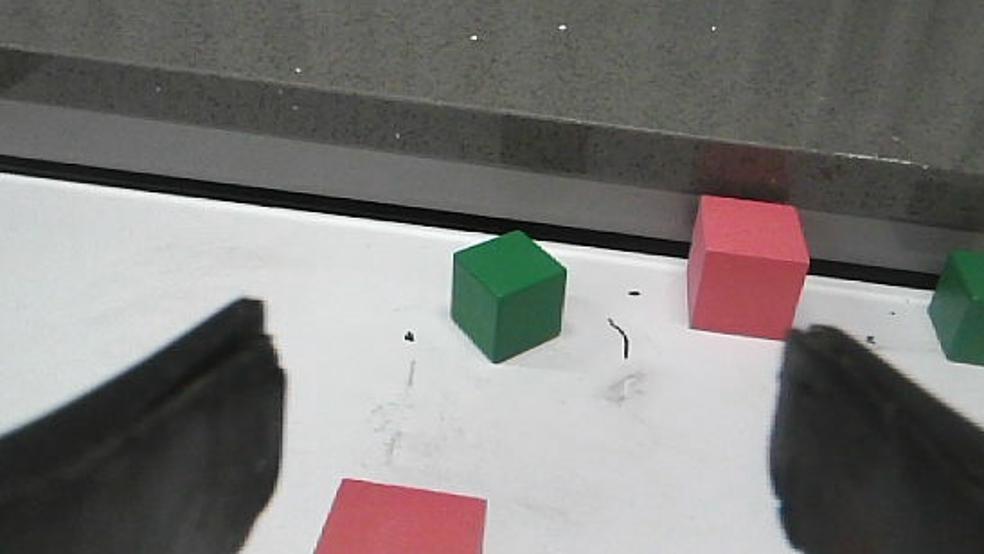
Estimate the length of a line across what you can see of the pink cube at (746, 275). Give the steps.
Physical size: about 8.1 cm
Edge pixels: (739, 332), (756, 202)
Apparent size = sqrt((756 - 739)^2 + (332 - 202)^2) = 131 px
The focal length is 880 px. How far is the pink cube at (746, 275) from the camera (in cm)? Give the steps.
Distance from the camera = focal length * physical size / apparent size = 880 * 8.1 / 131 = 54.4 cm
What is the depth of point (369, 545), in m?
0.331
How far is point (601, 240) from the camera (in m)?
0.611
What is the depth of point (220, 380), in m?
0.095
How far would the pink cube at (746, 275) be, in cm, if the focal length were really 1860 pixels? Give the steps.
Distance from the camera = focal length * physical size / apparent size = 1860 * 8.1 / 131 = 115.0 cm
